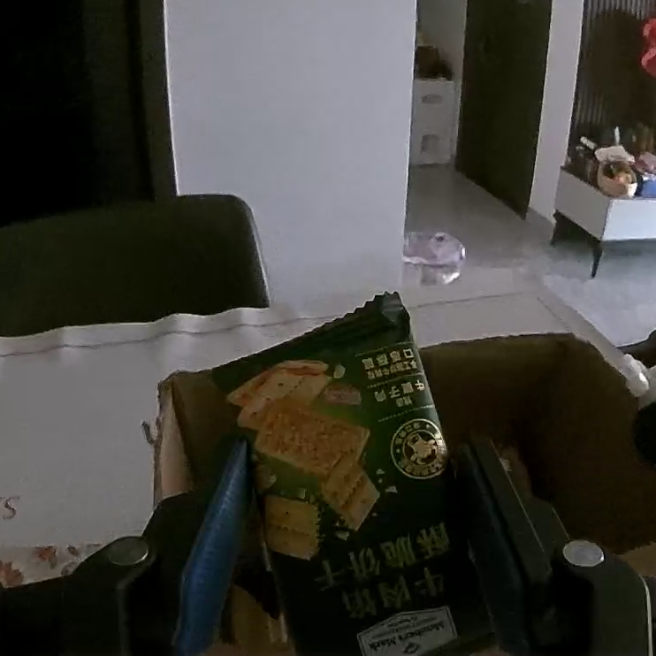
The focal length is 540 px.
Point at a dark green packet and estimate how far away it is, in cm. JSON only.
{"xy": [368, 552], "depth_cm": 10.7}
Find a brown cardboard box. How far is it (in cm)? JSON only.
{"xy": [545, 396], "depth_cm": 31.5}
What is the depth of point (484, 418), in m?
0.313
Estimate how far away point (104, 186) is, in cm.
134.3
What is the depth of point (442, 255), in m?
1.830
